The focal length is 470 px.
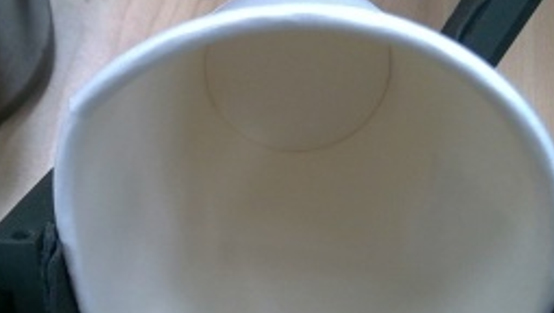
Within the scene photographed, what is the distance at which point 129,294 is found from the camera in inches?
3.05

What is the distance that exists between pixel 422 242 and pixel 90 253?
0.192 feet

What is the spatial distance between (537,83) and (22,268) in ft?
0.957

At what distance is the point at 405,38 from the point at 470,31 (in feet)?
0.281

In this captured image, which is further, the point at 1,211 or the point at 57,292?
the point at 1,211

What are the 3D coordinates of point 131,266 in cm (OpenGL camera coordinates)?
(-2.6, -1.9, -8.0)

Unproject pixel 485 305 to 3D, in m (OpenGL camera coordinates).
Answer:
(0.032, -0.023, -0.076)

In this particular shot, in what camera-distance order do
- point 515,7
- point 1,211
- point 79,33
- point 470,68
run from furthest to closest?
point 79,33
point 1,211
point 515,7
point 470,68

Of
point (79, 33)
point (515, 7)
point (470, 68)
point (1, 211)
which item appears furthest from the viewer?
point (79, 33)

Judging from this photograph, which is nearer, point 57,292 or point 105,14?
point 57,292

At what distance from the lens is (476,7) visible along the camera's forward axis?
0.418 feet

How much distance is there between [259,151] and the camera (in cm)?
12.3

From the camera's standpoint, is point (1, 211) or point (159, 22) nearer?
point (1, 211)

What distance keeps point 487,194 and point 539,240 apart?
12mm

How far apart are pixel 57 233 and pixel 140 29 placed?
0.163 m

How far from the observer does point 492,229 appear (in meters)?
0.075

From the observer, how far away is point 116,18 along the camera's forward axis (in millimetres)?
208

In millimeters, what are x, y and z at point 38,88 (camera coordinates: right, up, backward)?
(-98, 28, -185)

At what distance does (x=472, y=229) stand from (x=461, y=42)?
6.5cm

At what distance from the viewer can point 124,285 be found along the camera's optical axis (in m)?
0.077

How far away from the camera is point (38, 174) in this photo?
0.571 ft

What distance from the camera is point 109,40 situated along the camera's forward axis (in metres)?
0.203

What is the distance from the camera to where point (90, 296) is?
6.8cm
